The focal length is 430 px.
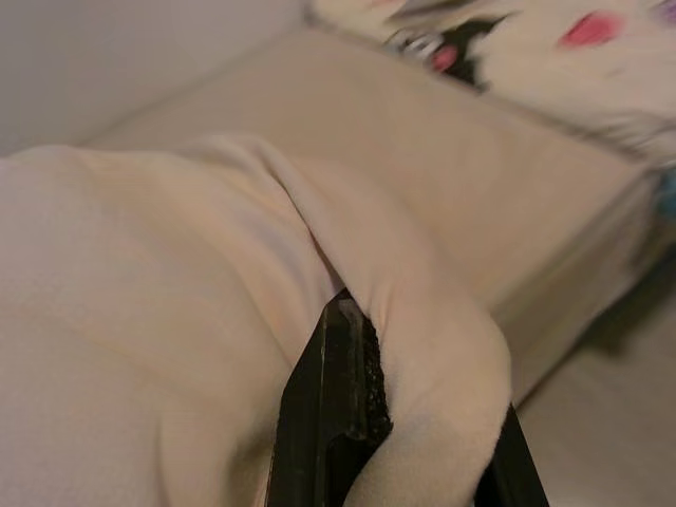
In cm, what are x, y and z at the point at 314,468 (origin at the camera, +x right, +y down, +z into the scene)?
(-0.3, 3.0, 5.8)

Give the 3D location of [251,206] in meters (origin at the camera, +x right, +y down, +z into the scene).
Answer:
(-0.025, -0.012, 0.125)

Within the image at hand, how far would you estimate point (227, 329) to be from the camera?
9.2 cm

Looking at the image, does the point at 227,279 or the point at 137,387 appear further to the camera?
the point at 227,279

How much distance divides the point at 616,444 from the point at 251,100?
3.072 feet

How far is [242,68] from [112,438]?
3.088 feet

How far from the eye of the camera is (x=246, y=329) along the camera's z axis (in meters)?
0.09

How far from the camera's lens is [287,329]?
0.10 meters

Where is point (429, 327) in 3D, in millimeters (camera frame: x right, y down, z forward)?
(16, 14, 76)

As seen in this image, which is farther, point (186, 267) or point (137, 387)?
point (186, 267)

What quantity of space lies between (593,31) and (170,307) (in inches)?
28.12

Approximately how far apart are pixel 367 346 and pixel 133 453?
1.61 inches

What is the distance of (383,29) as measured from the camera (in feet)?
2.64

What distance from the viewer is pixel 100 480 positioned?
6.4cm

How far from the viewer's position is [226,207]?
0.13 metres

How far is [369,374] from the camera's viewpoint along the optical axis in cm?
7.0

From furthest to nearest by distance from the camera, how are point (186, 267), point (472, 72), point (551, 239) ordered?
point (472, 72) → point (551, 239) → point (186, 267)

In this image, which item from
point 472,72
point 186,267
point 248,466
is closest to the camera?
point 248,466

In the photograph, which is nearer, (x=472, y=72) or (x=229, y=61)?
(x=472, y=72)

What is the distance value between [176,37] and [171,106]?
13.4 cm

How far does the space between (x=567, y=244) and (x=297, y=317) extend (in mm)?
447

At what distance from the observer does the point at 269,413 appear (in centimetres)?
7.7

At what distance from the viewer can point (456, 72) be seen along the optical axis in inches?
26.67
